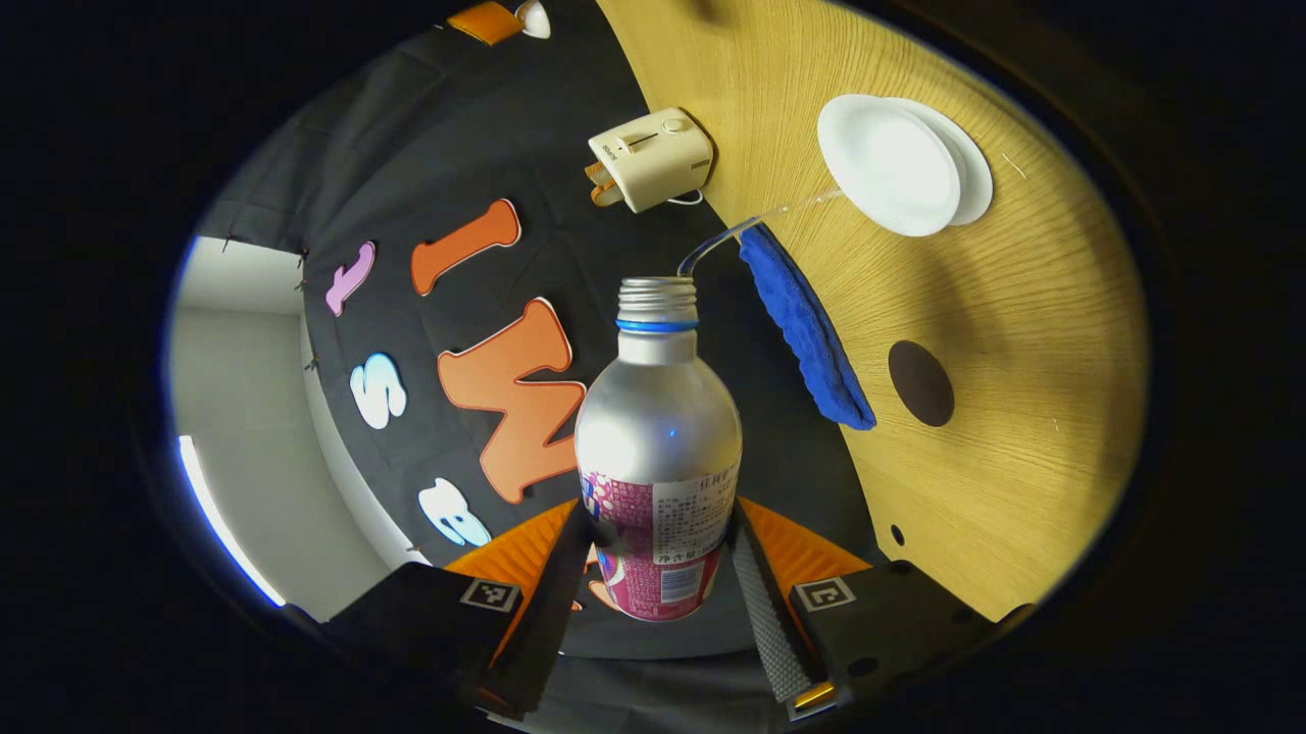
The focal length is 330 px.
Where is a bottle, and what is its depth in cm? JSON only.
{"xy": [659, 436], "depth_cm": 9.5}
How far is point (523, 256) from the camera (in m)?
0.592
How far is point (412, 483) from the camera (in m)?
0.638
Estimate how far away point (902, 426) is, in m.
0.304
